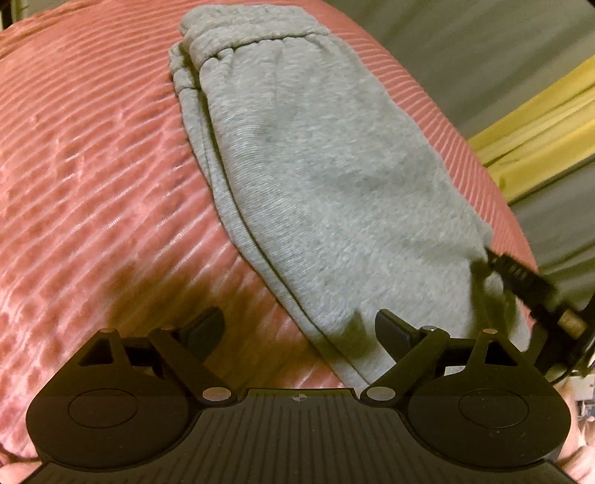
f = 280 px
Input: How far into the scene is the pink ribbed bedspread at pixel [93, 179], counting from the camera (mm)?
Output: 140 millimetres
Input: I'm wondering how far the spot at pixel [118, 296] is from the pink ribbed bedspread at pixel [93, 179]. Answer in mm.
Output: 80 millimetres
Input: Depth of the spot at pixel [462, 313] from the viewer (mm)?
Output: 252 millimetres
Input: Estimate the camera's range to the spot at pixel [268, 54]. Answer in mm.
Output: 171 millimetres
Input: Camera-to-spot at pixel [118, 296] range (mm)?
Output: 132 millimetres
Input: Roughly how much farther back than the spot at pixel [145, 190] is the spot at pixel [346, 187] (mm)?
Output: 59 millimetres
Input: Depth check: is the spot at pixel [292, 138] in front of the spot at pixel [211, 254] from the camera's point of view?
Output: No
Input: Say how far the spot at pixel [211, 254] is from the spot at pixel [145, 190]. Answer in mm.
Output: 62 millimetres
